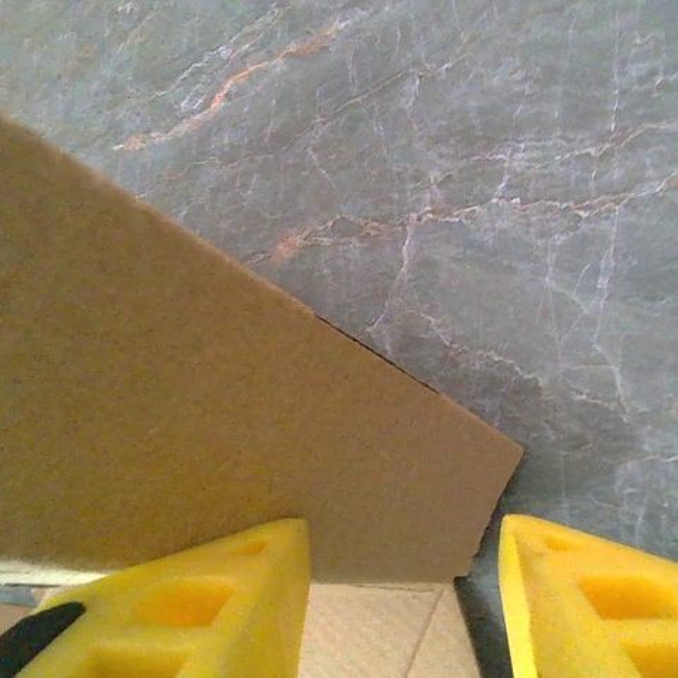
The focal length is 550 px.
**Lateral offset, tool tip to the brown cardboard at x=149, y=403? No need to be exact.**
For the brown cardboard at x=149, y=403: 3 centimetres to the left.

